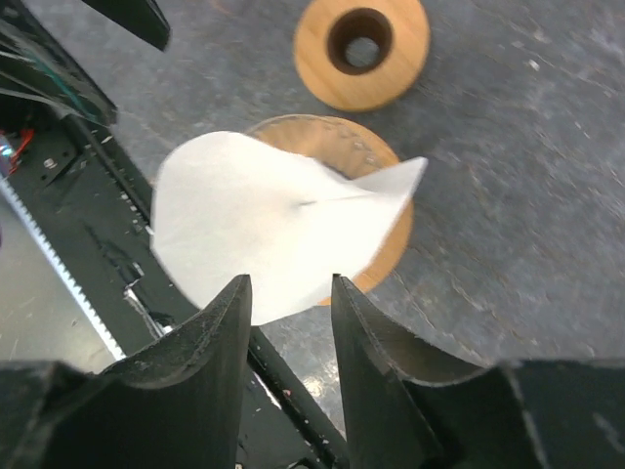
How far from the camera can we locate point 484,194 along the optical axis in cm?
38.3

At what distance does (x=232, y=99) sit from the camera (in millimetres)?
435

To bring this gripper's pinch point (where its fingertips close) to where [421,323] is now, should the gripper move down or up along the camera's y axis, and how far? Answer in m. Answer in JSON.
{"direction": "down", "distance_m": 0.065}

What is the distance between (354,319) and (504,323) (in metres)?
0.326

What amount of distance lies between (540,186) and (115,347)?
46.2 centimetres

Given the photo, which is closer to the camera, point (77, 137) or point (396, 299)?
point (396, 299)

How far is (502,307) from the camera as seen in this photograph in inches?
14.97

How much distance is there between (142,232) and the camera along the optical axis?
0.460 metres

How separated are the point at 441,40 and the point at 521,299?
245 millimetres

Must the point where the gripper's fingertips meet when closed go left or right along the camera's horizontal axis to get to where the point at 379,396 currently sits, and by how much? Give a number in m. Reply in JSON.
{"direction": "right", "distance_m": 0.019}

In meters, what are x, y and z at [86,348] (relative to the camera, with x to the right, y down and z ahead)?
(-0.261, 0.132, 0.473)

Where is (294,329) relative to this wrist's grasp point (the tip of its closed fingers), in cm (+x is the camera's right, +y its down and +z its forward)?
(-1.0, 7.8, 27.3)

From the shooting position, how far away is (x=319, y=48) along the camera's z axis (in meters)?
0.388

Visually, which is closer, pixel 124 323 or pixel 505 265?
pixel 505 265

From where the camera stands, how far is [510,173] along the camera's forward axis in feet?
1.240

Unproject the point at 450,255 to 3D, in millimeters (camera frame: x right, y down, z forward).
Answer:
(126, 19, 389)

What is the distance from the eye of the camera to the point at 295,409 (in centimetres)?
43.0

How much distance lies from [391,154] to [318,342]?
0.226 m

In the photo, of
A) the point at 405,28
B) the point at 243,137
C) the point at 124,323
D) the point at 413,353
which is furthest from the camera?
the point at 124,323

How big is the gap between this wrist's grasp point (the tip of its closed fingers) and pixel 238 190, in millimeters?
52

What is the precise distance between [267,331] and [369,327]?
346mm

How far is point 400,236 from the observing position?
0.832 ft

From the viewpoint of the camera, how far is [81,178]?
473 millimetres

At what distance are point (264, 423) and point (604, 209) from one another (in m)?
0.372

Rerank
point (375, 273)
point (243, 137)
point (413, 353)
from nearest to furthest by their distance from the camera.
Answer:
point (413, 353) < point (243, 137) < point (375, 273)

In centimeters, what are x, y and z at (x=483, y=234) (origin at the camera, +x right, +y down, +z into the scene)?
(15.3, 0.0, 38.3)

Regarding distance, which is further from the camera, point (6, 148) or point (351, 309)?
point (6, 148)
